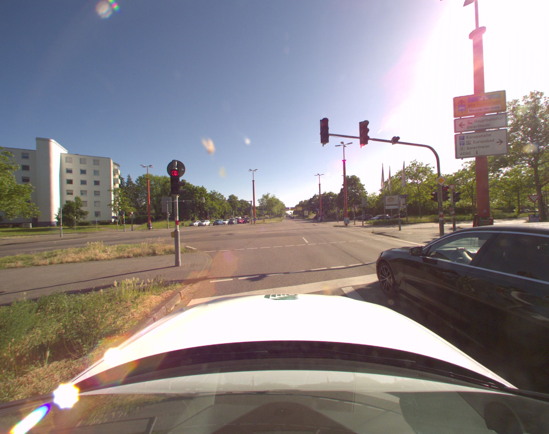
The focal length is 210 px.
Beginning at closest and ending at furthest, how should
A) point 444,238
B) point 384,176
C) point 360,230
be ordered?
point 444,238, point 360,230, point 384,176

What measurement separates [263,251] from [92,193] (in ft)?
221

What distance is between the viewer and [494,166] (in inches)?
918

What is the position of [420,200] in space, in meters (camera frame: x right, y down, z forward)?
(25.73, -2.74, 37.11)

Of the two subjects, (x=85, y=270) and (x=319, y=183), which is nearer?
(x=85, y=270)

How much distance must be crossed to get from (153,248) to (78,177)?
64.7m

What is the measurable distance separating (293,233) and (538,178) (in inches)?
1055

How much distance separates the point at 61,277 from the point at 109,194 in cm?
6556

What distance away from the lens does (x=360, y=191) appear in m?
62.5

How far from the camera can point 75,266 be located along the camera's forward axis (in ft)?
24.4

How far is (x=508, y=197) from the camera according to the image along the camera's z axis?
71.0m

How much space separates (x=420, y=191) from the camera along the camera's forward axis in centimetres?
3566

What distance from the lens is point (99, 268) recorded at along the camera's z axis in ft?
22.4

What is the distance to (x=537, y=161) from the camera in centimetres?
2279

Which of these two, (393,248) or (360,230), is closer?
(393,248)

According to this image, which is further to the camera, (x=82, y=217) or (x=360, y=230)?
(x=82, y=217)

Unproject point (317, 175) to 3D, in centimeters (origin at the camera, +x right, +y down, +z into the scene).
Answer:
(1058, -1073, 5530)

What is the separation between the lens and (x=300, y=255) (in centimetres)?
842

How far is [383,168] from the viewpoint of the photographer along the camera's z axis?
34659 mm

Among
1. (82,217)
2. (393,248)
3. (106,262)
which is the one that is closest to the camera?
(393,248)

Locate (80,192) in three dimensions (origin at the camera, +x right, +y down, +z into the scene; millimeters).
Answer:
(-51863, -6077, 53824)

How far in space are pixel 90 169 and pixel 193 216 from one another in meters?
28.6

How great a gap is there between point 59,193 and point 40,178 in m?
4.96
